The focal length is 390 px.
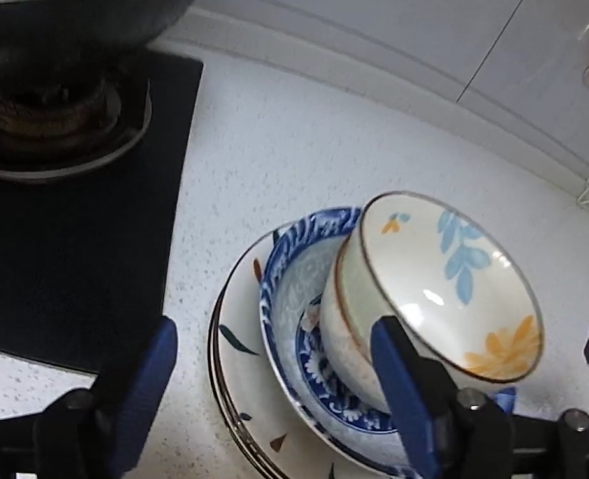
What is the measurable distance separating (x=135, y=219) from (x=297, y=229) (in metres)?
0.118

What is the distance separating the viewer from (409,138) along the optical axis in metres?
0.524

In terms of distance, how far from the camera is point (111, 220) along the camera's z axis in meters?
0.242

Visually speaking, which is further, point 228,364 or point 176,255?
point 176,255

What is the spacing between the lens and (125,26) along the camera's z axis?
176 millimetres

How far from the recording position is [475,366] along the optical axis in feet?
0.622

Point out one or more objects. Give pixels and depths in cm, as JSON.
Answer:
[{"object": "speckled countertop", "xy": [281, 134], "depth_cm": 39.7}, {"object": "blue-patterned dish", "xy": [293, 261], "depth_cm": 20.5}, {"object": "floral bowl", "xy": [440, 293], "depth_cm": 21.9}]

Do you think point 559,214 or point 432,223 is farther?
point 559,214

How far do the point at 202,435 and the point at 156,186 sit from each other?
0.180 m

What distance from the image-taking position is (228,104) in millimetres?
396

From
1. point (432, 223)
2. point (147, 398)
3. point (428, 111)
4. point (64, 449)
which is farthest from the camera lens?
point (428, 111)

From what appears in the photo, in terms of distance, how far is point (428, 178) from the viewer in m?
0.467

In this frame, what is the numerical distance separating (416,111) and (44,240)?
0.553m

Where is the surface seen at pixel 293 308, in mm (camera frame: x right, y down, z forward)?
(0, 37, 209)

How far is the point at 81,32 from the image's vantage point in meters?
0.156

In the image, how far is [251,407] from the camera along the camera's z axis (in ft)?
0.511

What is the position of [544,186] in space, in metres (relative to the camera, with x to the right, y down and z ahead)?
(0.519, -0.101, 0.687)

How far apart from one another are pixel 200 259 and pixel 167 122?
0.148 metres
